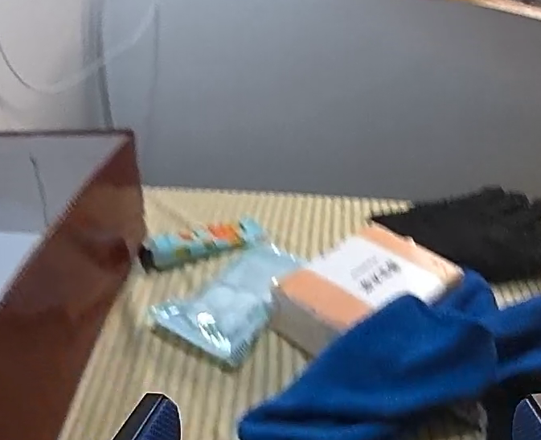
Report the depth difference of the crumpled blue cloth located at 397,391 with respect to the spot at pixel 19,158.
-141 mm

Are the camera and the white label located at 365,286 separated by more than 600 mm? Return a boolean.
false

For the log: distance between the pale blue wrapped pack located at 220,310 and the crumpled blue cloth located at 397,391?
136 mm

